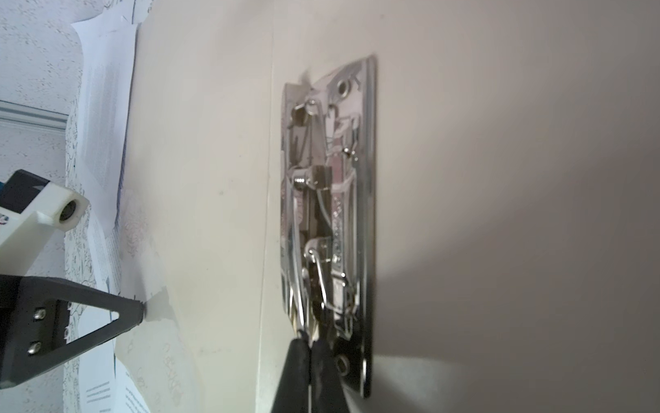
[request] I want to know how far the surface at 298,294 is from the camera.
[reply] 10.4 cm
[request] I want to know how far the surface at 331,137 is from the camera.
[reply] 9.6 cm
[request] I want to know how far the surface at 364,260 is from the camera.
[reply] 8.9 cm
